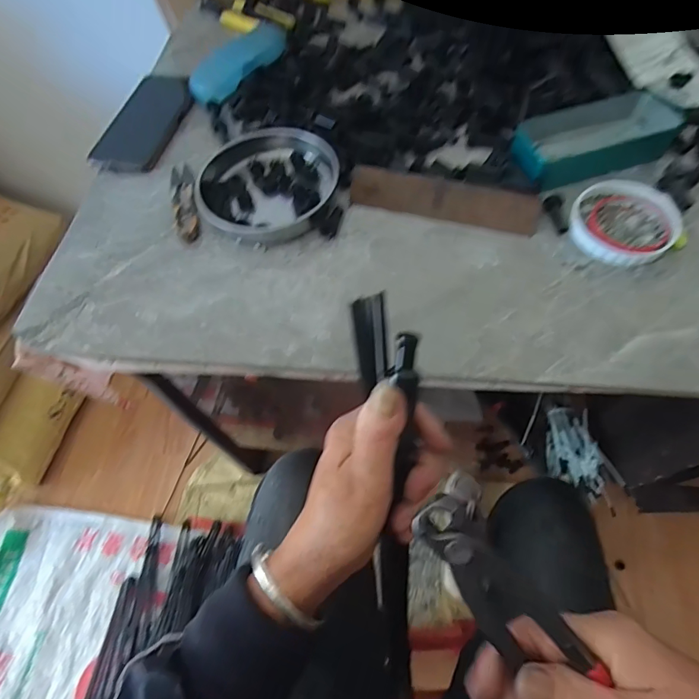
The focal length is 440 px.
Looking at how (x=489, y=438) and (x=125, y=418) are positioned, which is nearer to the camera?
(x=489, y=438)

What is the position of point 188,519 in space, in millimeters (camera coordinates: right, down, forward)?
(-392, 414, 1066)

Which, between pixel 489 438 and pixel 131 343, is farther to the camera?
pixel 489 438

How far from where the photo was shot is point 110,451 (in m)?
1.225

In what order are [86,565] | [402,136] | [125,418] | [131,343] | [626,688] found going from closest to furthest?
[626,688], [131,343], [402,136], [86,565], [125,418]

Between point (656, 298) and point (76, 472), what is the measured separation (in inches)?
53.42

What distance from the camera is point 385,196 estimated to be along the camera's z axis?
443 mm

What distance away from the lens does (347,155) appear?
47.1 cm

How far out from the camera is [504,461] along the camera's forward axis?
1099 mm

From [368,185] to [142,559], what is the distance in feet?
3.402

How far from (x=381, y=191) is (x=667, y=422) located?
764mm

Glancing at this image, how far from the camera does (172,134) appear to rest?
53.7 cm

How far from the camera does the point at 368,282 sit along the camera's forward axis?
406 millimetres

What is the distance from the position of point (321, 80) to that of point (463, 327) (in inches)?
15.16

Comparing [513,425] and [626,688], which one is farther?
[513,425]

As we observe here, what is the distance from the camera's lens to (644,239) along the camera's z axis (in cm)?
40.4

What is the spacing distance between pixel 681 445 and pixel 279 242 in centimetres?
81.3

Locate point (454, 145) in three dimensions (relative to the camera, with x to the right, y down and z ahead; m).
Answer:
(0.119, -0.231, 0.494)

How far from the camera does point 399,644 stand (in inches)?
13.89

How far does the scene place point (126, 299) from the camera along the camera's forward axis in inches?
16.37

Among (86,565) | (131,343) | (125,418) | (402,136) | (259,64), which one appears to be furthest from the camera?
(125,418)

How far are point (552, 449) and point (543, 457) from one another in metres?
0.029

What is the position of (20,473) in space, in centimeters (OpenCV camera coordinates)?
(-80.3, 30.2, 106.9)
